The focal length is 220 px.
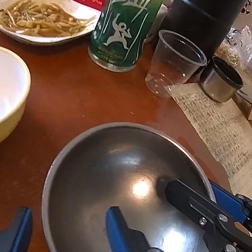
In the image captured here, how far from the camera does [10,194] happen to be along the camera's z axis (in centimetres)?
14.3

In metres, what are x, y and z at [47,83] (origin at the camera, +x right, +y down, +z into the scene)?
(-0.085, -0.049, 0.228)

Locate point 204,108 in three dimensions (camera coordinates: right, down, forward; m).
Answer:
(0.124, -0.030, 0.324)

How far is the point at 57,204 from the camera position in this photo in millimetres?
105

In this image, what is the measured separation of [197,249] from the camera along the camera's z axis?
12.6 cm

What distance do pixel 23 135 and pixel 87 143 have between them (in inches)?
3.28

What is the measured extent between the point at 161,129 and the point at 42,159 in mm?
141

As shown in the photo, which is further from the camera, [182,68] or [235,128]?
[235,128]

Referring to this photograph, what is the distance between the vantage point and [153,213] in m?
0.146

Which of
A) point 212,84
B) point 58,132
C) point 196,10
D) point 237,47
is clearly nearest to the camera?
point 58,132

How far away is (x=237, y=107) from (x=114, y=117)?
0.279 meters

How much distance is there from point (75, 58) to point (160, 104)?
0.125m

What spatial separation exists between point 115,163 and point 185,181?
5.6cm

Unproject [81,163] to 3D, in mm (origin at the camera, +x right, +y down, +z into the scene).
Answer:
(-27, 23, 128)

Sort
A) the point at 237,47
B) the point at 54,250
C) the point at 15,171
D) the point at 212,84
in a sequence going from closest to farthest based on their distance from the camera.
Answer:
the point at 54,250
the point at 15,171
the point at 212,84
the point at 237,47

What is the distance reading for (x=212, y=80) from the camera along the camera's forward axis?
1.079ft

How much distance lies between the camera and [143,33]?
0.246 metres

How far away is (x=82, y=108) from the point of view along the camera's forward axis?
22.4cm

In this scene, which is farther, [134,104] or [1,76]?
[134,104]

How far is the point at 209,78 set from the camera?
0.332 m

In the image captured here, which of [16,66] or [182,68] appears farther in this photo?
[182,68]

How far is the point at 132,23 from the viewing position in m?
0.230
